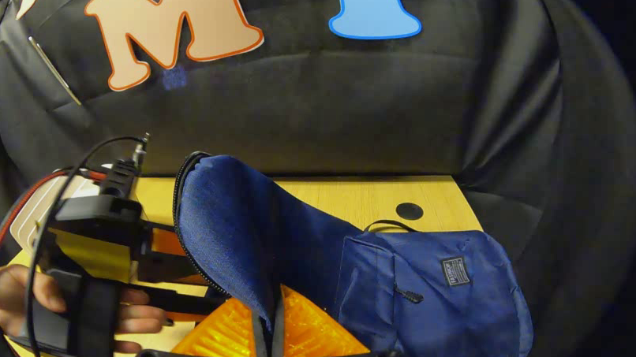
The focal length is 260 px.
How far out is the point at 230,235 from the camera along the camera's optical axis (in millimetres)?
105

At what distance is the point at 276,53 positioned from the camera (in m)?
0.398

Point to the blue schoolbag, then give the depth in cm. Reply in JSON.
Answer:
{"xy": [447, 304], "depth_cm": 23.4}

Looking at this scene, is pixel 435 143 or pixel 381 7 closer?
pixel 381 7

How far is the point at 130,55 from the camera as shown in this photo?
0.374 m

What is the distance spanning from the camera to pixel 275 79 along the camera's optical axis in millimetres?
430

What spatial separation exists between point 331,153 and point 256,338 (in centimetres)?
46.4

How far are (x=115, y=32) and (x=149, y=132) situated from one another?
305 mm

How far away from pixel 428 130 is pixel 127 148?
2.485 feet

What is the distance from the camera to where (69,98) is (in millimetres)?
432

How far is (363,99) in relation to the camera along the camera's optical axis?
44.2 centimetres

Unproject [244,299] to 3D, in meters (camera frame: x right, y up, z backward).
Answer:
(-0.031, -0.061, -0.098)

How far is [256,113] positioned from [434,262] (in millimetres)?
427

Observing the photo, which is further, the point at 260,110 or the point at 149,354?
the point at 260,110

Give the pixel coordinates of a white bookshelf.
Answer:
[31, 213]

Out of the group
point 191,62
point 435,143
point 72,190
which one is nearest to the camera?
point 72,190

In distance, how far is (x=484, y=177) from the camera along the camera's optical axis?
0.507 meters

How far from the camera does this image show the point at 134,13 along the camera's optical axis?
1.013 ft

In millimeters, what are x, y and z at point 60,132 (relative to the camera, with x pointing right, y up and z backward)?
(-854, 194, -508)
